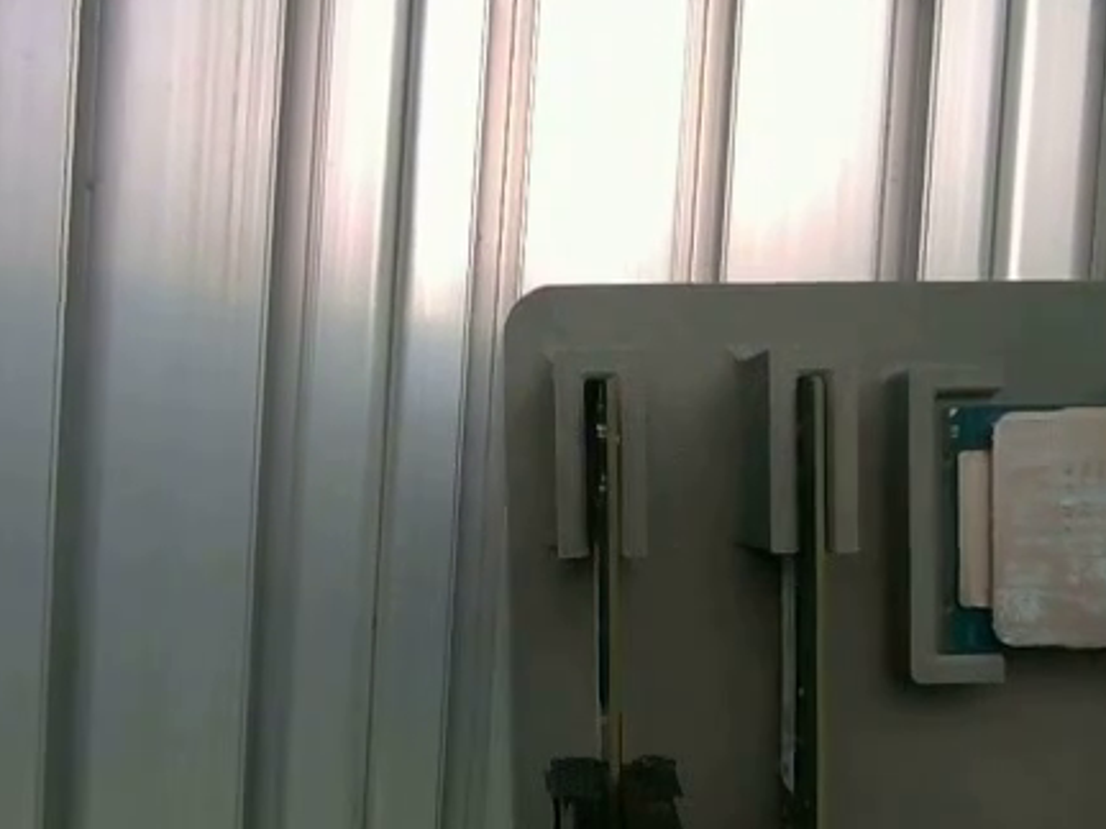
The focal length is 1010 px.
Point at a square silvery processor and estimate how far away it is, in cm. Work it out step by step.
Pixel: (1091, 484)
Edges: (1095, 408), (1095, 646)
Size in pixels = 646 − 408 = 238 px
Physical size ≈ 4.3 cm
Distance from the camera = focal length × physical size ÷ size in pixels = 1010 × 4.3 ÷ 238 = 18.2 cm
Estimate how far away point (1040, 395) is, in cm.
19.0
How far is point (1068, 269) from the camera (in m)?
0.203
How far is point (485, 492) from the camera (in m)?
0.201
